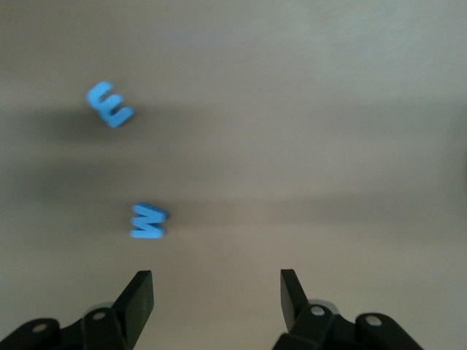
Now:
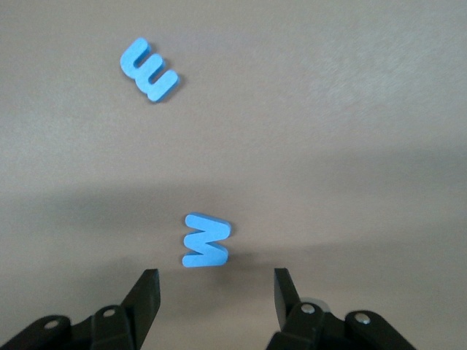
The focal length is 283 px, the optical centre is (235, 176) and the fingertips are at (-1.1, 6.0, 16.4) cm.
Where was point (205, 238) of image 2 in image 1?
[147, 221]
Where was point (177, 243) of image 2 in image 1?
[125, 221]
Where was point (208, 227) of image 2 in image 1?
[149, 213]
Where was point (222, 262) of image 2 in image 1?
[160, 236]
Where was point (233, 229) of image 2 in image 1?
[169, 215]
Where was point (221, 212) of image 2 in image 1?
[160, 203]
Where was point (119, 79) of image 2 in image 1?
[86, 107]
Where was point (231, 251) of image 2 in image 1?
[167, 228]
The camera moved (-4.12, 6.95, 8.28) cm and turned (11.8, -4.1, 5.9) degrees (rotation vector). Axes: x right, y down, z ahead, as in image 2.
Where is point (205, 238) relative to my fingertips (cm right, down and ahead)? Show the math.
Match in image 1: (147, 221)
Lens distortion: small
Corrected for the turn = (147, 221) rotated by (-11.8, 4.1, -5.9) degrees = (173, 290)
Shift in y = 290 - 238 = 52 px
Pixels from centre = 290 - 176 = 114 px
Depth = (focal length * move down - pixels from centre * move ahead) / shift = (283 * 6.95 - 114 * 8.28) / 52 = (1966.85 - 943.92) / 52 = 1022.93 / 52 = 19.7 cm
Right of the camera = (x - centre x) * depth / focal length = (205 - 235) * 19.7 / 283 = -2.1 cm
Down from the camera = (y - centre y) * depth / focal length = (238 - 176) * 19.7 / 283 = 4.3 cm
From the fingertips = (right, down, depth) - fingertips = (-2.1, 4.3, 19.7) - (-1.1, 6.0, 16.4) = (-1.0, -1.7, 3.3) cm
If I closed now, would that point be between the fingertips? no
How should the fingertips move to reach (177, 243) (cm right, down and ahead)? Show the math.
Match in image 1: (125, 221)
Lens distortion: small
Corrected for the turn = (125, 221) rotated by (-11.8, 4.1, -5.9) degrees = (150, 292)
Shift in y = 292 - 243 = 49 px
Pixels from centre = 292 - 176 = 116 px
Depth = (focal length * move down - pixels from centre * move ahead) / shift = (283 * 6.95 - 116 * 8.28) / 49 = (1966.85 - 960.48) / 49 = 1006.37 / 49 = 20.5 cm
Right of the camera = (x - centre x) * depth / focal length = (177 - 235) * 20.5 / 283 = -4.2 cm
Down from the camera = (y - centre y) * depth / focal length = (243 - 176) * 20.5 / 283 = 4.9 cm
From the fingertips = (right, down, depth) - fingertips = (-4.2, 4.9, 20.5) - (-1.1, 6.0, 16.4) = (-3.1, -1.1, 4.1) cm
If I closed now, would that point be between the fingertips? no
